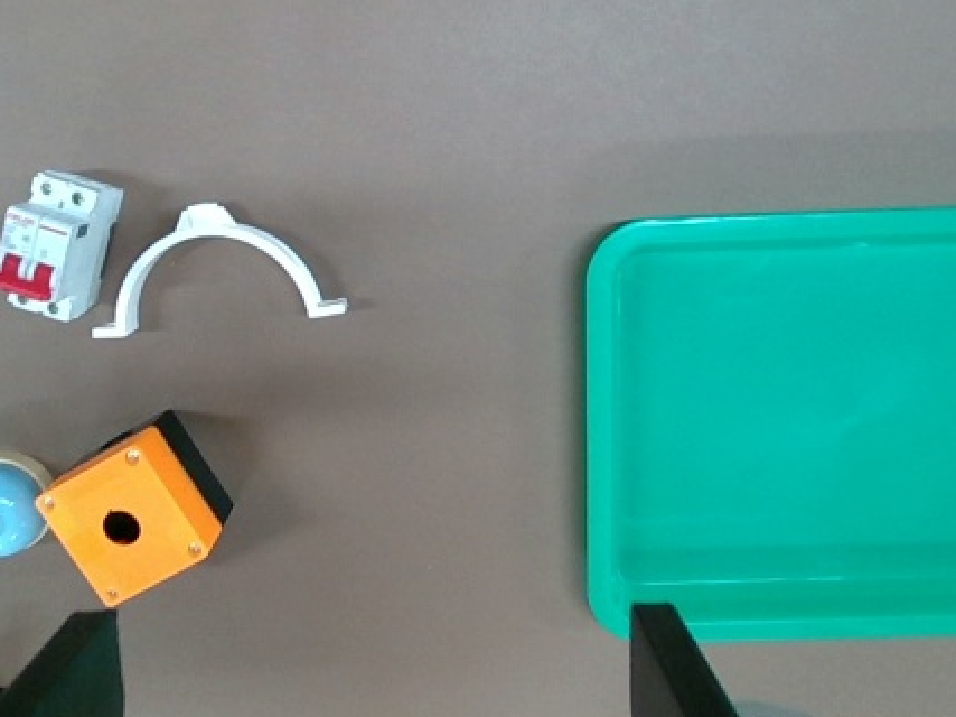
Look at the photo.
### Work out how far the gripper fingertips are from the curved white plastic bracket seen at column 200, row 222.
37.5cm, roughly.

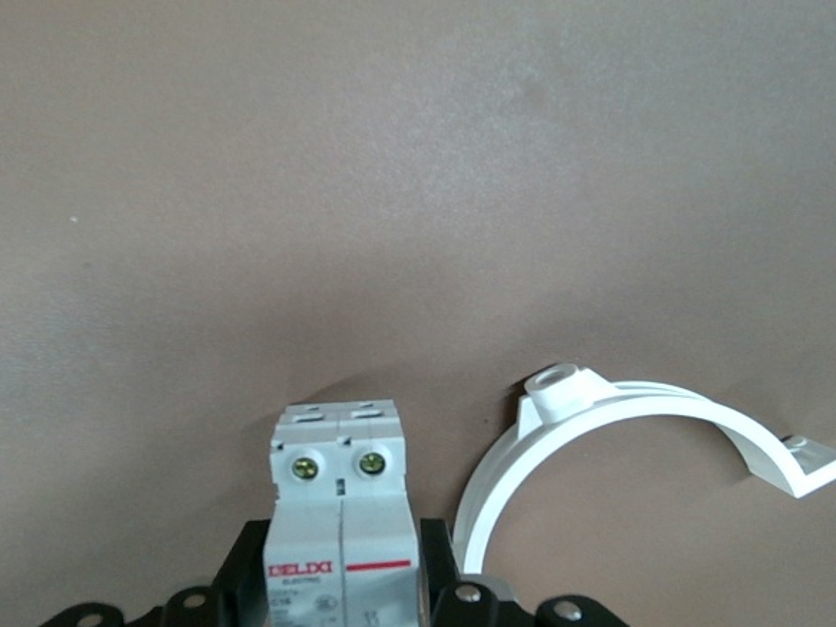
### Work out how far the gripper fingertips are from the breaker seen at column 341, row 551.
3.6cm, roughly.

